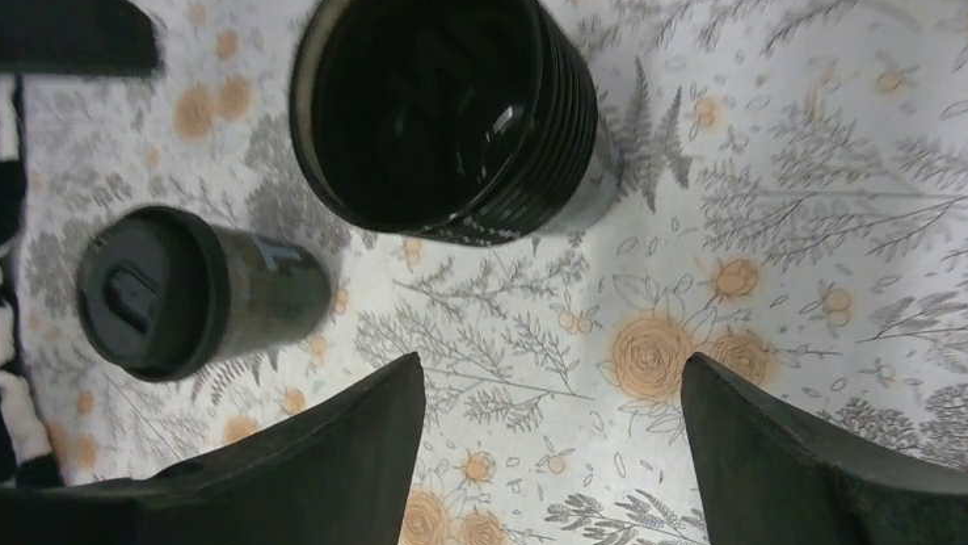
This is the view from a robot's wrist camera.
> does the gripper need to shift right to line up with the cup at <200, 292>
No.
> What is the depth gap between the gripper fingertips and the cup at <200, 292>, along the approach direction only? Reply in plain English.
The cup at <200, 292> lies ahead of the gripper tips, along the gripper axis, by 89 millimeters.
